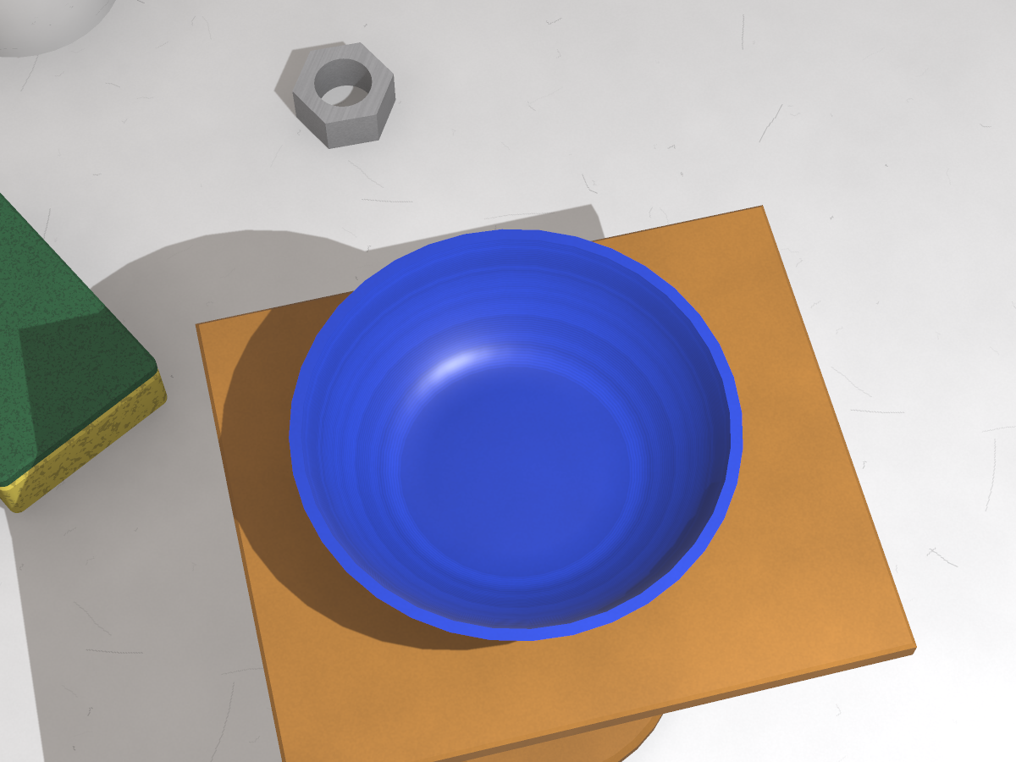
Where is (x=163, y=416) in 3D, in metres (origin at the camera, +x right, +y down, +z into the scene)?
(-0.117, 0.012, 0.687)

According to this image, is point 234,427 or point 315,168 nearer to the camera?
point 234,427

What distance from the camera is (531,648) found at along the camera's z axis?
50.7 centimetres

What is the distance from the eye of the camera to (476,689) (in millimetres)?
502

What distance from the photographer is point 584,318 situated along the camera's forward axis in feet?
1.746

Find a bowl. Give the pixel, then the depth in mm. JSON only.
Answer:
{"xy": [516, 434], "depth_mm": 529}

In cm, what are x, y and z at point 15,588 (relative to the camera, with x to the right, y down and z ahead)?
(-16.1, 6.8, 66.0)

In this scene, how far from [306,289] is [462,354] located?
0.607ft

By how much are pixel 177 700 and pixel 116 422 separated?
0.096m

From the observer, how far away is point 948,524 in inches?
26.44

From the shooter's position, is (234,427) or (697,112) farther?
(697,112)

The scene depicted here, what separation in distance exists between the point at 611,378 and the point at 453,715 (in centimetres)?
9.8

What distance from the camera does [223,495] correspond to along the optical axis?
0.674m

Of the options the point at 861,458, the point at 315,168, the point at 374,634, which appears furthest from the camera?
the point at 315,168

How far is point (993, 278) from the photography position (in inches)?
28.06

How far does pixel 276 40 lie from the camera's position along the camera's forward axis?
2.481ft

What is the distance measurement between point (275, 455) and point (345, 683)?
0.215 feet

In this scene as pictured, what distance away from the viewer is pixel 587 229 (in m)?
0.721
